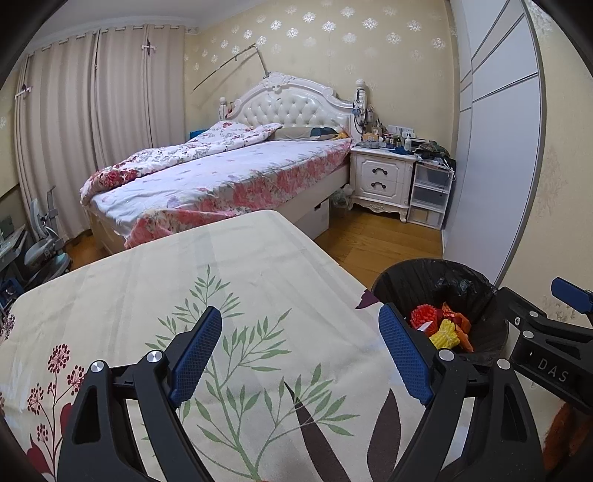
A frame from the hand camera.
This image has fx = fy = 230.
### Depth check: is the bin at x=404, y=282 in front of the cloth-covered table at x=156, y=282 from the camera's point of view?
No

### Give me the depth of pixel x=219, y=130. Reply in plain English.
Along the camera's viewing axis, pixel x=219, y=130 is 219.7 centimetres out.

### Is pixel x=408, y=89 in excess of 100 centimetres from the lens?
Yes

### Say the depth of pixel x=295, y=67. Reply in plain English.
Pixel x=295, y=67 appears at a camera distance of 187.2 centimetres.

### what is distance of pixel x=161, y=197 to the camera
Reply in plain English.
From the lens, pixel x=161, y=197 is about 64.6 centimetres away.

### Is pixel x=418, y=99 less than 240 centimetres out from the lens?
Yes

